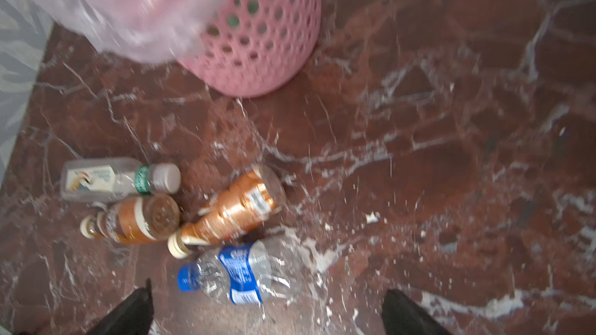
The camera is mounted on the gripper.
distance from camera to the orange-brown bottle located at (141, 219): 29.1 cm
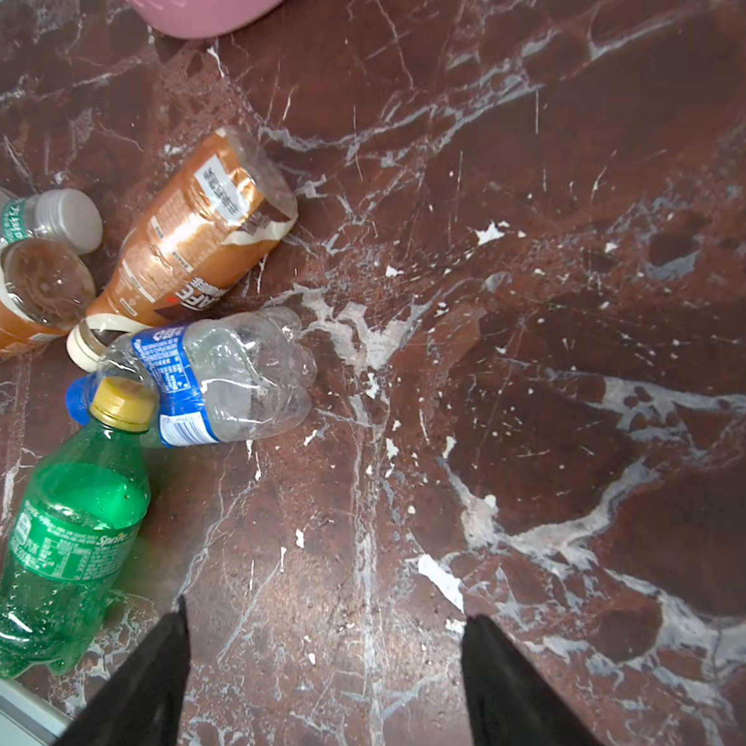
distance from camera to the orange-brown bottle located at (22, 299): 25.5 cm
